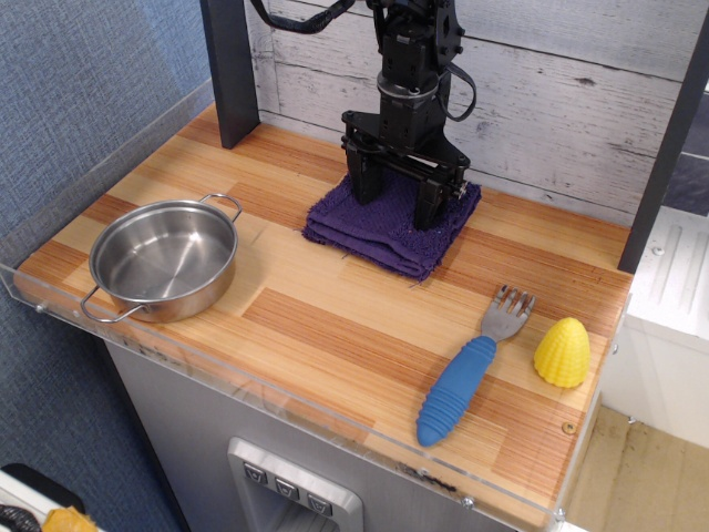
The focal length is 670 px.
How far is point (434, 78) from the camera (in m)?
0.438
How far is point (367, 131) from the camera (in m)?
0.474
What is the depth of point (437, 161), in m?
0.452
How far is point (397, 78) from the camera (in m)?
0.427
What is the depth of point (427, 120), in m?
0.454
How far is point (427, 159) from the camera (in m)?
0.455
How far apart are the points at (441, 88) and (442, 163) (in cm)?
5.0
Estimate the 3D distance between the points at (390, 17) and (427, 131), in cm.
7.9
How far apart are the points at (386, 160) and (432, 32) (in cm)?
10.3
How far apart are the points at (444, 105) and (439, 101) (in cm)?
1.2
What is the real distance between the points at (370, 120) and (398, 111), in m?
0.045
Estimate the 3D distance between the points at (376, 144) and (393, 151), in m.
0.034
